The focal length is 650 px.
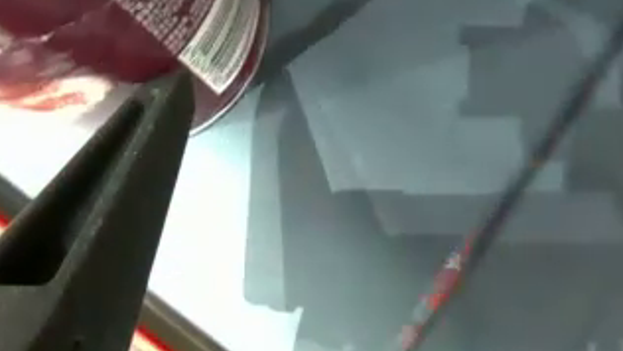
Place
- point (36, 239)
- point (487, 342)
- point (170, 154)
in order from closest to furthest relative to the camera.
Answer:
point (36, 239)
point (170, 154)
point (487, 342)

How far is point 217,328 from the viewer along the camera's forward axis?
0.177 meters

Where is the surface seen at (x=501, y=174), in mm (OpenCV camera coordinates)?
(52, 0, 173)

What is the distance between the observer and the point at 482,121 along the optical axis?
0.175 metres

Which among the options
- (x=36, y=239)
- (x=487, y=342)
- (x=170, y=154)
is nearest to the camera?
(x=36, y=239)

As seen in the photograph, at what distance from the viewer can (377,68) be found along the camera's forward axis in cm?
18.0

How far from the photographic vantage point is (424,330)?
170 millimetres

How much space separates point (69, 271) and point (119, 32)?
0.049 metres

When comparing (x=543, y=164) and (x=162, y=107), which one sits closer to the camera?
(x=162, y=107)

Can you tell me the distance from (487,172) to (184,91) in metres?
0.088

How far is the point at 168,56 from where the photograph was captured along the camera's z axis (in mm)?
135

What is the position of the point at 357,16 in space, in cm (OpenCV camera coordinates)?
(1.3, -4.5, 18.2)

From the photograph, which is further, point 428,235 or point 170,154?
point 428,235

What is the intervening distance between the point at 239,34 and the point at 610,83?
10.3cm

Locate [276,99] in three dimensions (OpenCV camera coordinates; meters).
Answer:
(-0.009, -0.021, 0.181)

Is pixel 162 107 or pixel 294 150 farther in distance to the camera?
pixel 294 150

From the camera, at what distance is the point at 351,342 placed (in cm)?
17.2

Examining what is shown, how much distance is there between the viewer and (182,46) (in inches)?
5.34

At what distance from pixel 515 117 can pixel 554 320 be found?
0.180ft

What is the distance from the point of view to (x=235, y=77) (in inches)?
6.49

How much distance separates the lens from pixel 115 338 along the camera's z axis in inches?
3.81

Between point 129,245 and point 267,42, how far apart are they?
0.314ft
